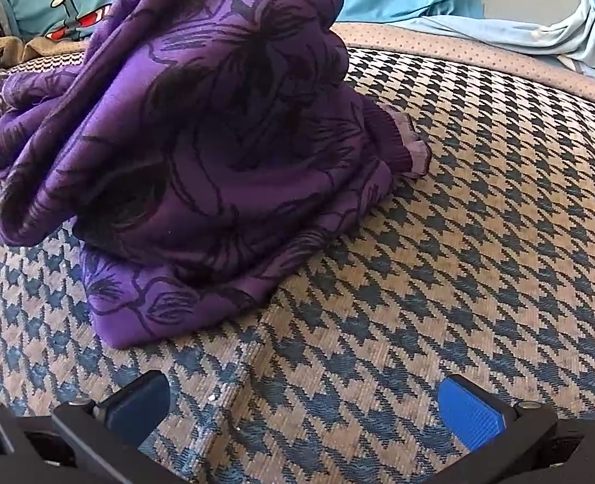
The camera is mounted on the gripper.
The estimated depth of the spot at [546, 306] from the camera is 19.3 cm.
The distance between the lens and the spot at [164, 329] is 18.4 cm.
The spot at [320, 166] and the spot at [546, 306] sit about 14.7 cm from each other.
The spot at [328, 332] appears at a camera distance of 19.1 cm.
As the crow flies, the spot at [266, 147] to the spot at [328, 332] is 9.4 cm.
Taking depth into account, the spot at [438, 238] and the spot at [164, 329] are 15.9 cm apart.
